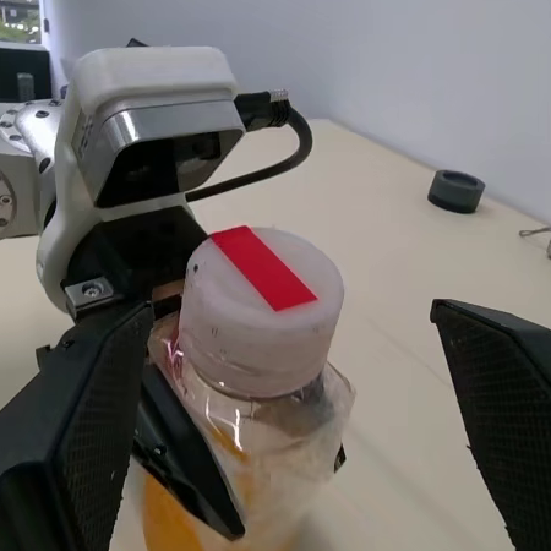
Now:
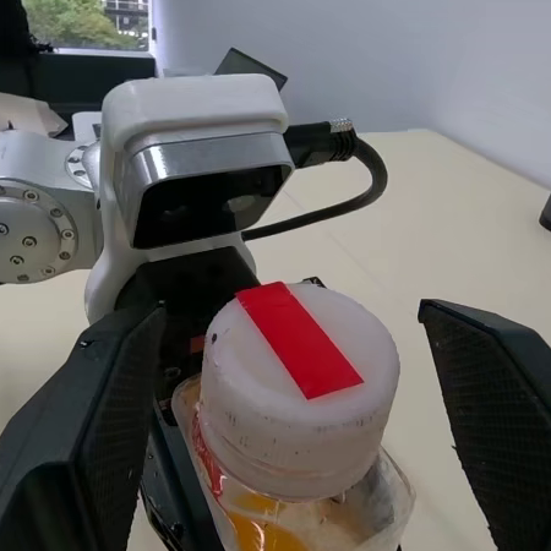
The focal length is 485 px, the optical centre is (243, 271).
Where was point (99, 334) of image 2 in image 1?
on the gripper
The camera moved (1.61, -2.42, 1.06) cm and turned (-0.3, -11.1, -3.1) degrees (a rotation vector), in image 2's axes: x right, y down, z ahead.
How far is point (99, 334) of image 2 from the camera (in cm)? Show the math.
Match in image 1: it moves with the camera, so can't triangulate
Estimated depth: about 7.9 cm
